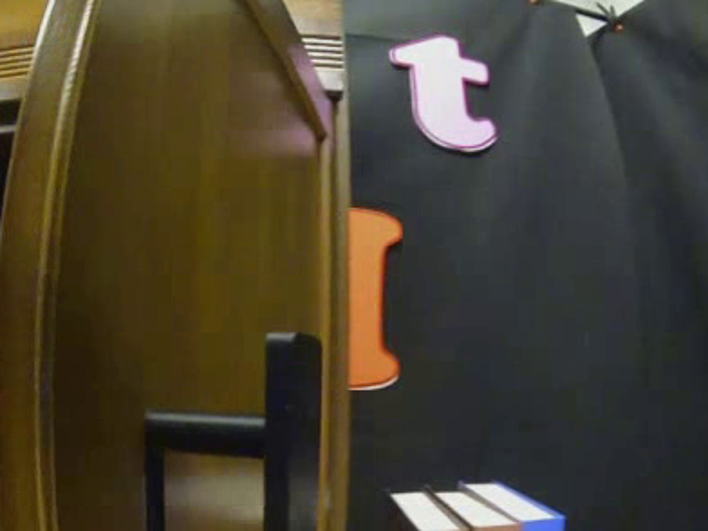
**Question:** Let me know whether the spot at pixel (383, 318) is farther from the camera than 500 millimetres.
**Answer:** Yes.

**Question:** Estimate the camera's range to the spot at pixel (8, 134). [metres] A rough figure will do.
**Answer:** The spot at pixel (8, 134) has a depth from the camera of 0.37 metres.

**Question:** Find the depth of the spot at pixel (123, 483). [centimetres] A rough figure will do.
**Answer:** The spot at pixel (123, 483) sits 12 centimetres from the camera.

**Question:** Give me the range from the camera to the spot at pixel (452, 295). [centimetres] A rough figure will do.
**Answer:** The range from the camera to the spot at pixel (452, 295) is 95 centimetres.

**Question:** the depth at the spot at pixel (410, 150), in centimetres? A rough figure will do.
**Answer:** The spot at pixel (410, 150) appears at a camera distance of 100 centimetres.

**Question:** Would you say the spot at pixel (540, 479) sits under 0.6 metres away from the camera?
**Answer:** No.

